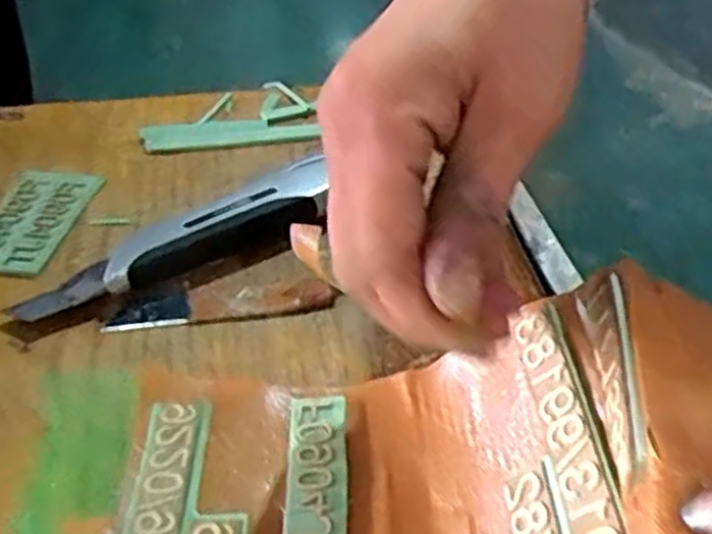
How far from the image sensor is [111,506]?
26.7 centimetres

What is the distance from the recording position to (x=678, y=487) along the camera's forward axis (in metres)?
0.19

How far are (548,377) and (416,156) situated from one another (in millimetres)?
89

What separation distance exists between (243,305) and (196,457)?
0.256ft

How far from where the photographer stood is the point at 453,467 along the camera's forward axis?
265 millimetres

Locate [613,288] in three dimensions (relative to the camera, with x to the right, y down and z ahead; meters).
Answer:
(0.077, 0.007, 0.238)

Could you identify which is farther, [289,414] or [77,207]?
[77,207]

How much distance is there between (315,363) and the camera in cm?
31.9

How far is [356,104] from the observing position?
0.20 meters

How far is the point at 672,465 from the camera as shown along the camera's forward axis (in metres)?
0.19

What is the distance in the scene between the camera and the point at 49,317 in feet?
1.09

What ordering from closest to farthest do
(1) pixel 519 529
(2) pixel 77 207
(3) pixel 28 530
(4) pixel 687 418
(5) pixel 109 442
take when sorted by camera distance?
(4) pixel 687 418 < (1) pixel 519 529 < (3) pixel 28 530 < (5) pixel 109 442 < (2) pixel 77 207

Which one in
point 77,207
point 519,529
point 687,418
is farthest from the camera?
point 77,207

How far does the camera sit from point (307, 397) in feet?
0.98

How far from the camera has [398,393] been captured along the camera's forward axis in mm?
295

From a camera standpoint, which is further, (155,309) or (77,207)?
(77,207)

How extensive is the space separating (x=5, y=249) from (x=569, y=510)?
0.893 ft

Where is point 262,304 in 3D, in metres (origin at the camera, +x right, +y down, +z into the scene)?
(-0.039, 0.016, 0.341)

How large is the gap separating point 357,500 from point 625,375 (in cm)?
10.1

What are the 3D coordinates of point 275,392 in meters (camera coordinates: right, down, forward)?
(-0.030, 0.046, 0.300)

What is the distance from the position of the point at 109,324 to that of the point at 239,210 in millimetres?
76

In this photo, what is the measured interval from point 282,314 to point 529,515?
0.14 meters

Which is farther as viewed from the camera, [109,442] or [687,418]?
[109,442]
